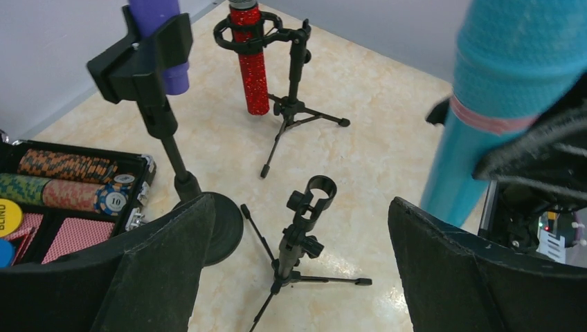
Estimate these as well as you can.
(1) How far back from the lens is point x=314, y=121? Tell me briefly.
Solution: About 22.3 in from the camera.
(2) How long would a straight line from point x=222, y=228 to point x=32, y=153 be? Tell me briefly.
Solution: ~11.6 in
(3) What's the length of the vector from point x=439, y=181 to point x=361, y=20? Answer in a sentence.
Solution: The distance is about 26.7 in.
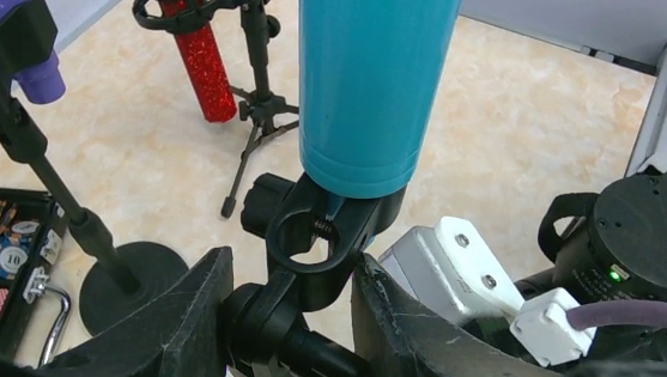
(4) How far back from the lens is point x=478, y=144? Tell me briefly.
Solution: About 23.7 in from the camera.
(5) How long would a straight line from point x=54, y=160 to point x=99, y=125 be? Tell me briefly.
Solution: ~2.7 in
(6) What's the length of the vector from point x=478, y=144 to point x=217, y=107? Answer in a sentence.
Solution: The distance is about 11.7 in.
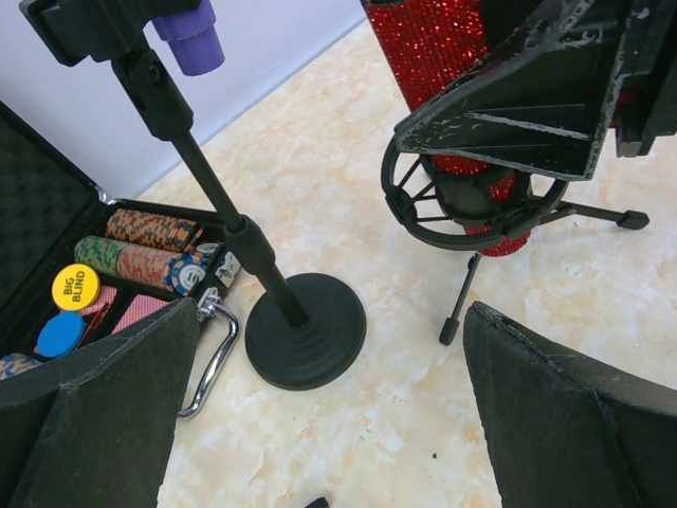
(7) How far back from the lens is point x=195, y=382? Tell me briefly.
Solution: About 16.0 in from the camera.
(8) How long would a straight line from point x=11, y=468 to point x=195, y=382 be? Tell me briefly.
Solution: ~14.3 in
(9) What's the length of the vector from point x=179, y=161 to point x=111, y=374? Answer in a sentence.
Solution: The distance is about 24.2 in.
